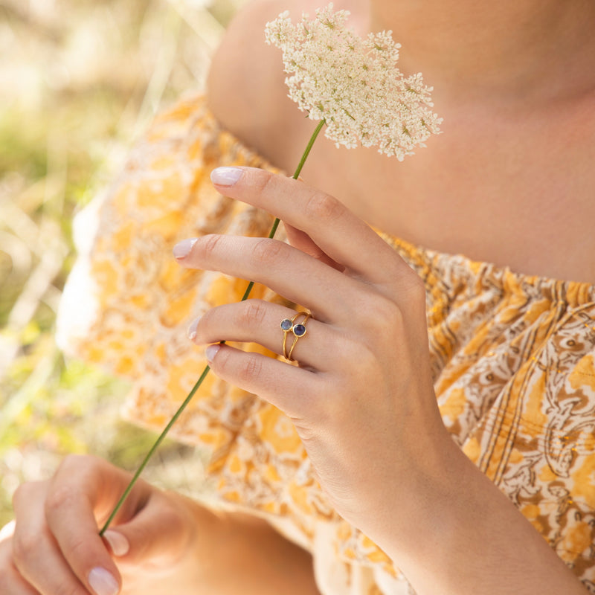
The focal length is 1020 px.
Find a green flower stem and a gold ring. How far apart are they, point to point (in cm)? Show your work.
Green flower stem: pixel (206, 370), depth ≈ 38.8 cm
Gold ring: pixel (294, 330), depth ≈ 38.1 cm
Offset in the image plane ≈ 3.7 cm
Depth offset = 38.8 − 38.1 = 0.7 cm
Straight-line distance = √(offset in the image plane² + depth offset²) = √(3.7² + 0.7²) = 3.8 cm
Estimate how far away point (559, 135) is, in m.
0.523
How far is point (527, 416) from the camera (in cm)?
49.8
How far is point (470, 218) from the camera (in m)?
0.549
